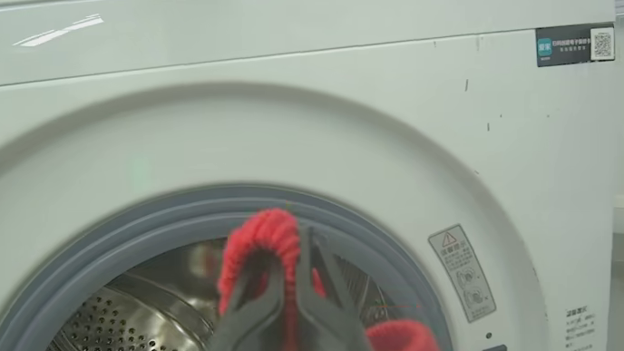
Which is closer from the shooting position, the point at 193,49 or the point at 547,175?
the point at 193,49

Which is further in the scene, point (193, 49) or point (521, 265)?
point (521, 265)

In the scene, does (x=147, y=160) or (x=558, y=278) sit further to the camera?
(x=558, y=278)

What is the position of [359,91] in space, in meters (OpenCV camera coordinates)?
(0.028, -0.051, 0.278)

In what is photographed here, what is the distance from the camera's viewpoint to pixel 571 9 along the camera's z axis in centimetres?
31.7

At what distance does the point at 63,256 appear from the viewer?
0.263m

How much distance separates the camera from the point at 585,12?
12.61 inches

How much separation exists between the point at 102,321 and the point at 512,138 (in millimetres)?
630

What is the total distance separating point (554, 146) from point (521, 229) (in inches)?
2.49

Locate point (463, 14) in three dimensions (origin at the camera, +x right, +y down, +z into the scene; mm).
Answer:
(95, -102, 294)

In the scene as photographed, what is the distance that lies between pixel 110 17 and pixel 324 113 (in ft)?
0.430

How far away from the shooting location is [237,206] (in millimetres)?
281

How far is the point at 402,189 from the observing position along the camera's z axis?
31.3 cm

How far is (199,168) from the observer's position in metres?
0.274

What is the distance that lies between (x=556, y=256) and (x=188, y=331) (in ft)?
1.810

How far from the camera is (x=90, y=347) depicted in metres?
0.658

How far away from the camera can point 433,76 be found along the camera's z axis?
0.291 meters

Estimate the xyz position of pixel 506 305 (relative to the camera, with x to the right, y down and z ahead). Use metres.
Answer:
(0.156, 0.104, 0.353)

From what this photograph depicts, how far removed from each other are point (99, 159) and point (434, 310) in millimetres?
256

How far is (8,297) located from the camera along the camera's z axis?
0.836 feet

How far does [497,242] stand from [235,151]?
0.678 ft
